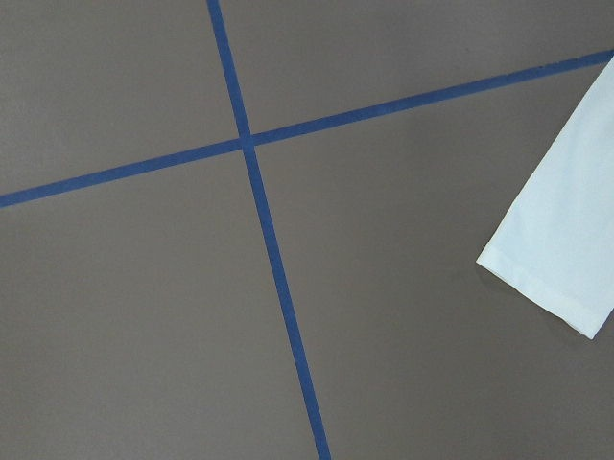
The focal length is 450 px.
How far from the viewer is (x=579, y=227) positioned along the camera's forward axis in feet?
1.260

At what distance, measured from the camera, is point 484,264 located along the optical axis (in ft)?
1.250

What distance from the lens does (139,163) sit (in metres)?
0.375

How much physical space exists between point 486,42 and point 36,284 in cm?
43.5

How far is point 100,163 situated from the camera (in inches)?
14.76

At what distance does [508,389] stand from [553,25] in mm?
320

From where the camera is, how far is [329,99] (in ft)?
1.255

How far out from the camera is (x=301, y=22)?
1.258 ft

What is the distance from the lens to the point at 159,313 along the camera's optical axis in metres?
0.372

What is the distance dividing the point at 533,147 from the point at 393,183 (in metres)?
0.127

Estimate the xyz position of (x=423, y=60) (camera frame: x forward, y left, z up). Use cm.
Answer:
(38.6, -10.0, 14.9)

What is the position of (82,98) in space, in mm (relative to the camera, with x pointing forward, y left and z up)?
(376, 189, 113)

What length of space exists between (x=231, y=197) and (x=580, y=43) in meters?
0.335

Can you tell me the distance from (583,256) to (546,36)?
195 millimetres

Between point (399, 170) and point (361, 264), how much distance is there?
0.288ft

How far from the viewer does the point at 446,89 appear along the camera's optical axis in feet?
1.266

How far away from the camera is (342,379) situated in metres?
0.375

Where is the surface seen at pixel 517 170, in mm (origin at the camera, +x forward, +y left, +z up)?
(385, -181, 54)
